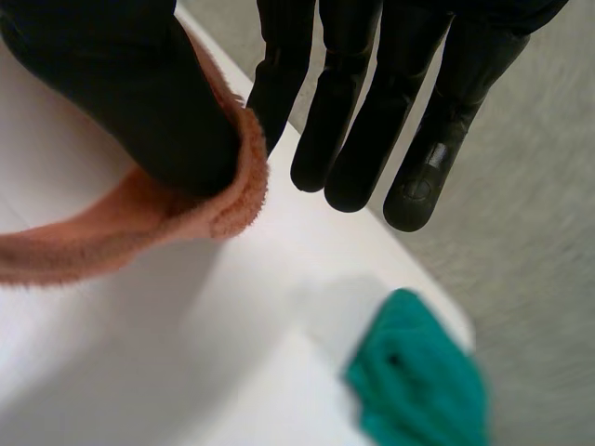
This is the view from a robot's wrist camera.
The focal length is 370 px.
<question>depth of the surface at (552, 98)
No need to be exact.</question>
<answer>55cm.</answer>
<question>What's the distance to the surface at (525, 386) from the camera position? No need to be exact.</question>
<answer>69cm.</answer>
<question>Find the distance between the surface at (442, 401) and the camera. No need to be exact.</question>
<answer>31cm.</answer>
<question>How much farther than the surface at (308, 429) is the surface at (524, 340) from the camera? No need to be exact.</question>
<answer>37cm.</answer>
<question>Find the distance between the surface at (40, 163) and the camera. No need to be exact.</question>
<answer>29cm.</answer>
<question>Estimate, in the real 3D scene, the distance from the surface at (88, 330) to the surface at (308, 429). No need to be exact.</question>
<answer>19cm.</answer>
